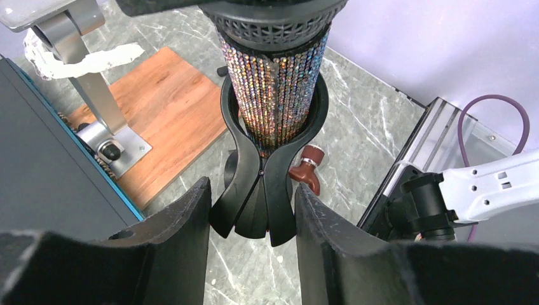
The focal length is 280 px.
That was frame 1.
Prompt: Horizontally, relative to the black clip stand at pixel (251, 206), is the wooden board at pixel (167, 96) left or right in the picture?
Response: left

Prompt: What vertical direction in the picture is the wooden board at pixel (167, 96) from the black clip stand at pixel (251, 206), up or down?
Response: up

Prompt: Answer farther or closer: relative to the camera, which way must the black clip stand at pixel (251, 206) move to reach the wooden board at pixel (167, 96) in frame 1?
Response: farther

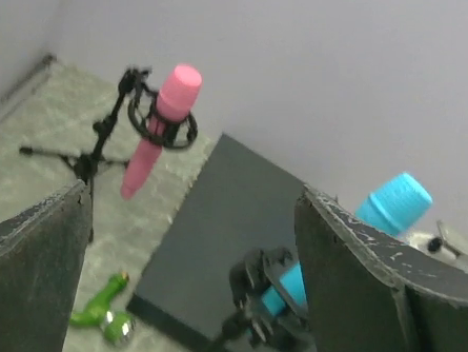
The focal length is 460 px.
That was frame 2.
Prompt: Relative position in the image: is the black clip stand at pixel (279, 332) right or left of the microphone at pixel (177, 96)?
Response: right

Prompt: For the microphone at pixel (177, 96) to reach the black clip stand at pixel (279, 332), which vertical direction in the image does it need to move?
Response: down

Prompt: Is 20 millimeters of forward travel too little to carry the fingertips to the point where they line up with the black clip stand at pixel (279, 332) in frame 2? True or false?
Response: True.

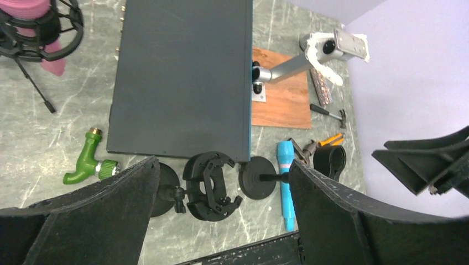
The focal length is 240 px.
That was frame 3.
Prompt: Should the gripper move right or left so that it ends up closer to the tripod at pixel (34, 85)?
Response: left

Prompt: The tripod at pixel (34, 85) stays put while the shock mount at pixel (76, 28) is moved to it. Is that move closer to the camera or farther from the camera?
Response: farther

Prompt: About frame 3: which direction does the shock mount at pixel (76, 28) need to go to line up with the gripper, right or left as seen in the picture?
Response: right

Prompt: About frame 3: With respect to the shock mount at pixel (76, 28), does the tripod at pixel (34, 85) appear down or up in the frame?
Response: down

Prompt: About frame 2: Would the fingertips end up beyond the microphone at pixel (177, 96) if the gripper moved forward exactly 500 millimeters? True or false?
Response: True.

